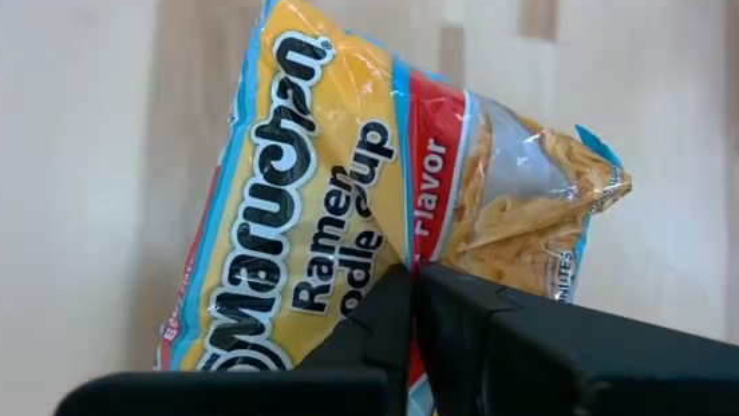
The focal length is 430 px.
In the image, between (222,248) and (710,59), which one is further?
(710,59)

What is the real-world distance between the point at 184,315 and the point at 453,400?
0.06 meters

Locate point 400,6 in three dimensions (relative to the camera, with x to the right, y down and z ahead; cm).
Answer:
(0.9, -5.9, 12.7)

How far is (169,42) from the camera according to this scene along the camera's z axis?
118 mm

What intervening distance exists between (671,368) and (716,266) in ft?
0.44

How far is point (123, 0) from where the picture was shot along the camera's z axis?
4.57 inches

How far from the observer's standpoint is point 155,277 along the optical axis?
0.12 meters

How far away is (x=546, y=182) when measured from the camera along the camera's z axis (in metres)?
0.11

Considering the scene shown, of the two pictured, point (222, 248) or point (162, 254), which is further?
point (162, 254)

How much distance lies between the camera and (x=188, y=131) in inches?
4.71

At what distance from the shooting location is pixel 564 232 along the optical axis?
109 millimetres

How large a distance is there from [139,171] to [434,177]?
0.08 meters

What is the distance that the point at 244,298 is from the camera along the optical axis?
9.2 cm

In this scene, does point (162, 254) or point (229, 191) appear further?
point (162, 254)

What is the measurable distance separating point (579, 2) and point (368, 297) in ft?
0.38

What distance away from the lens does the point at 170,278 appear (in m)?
0.12

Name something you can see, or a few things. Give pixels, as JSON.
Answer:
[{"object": "red band", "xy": [433, 165]}]

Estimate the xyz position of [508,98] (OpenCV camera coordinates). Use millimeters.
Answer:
(42, -34, 132)
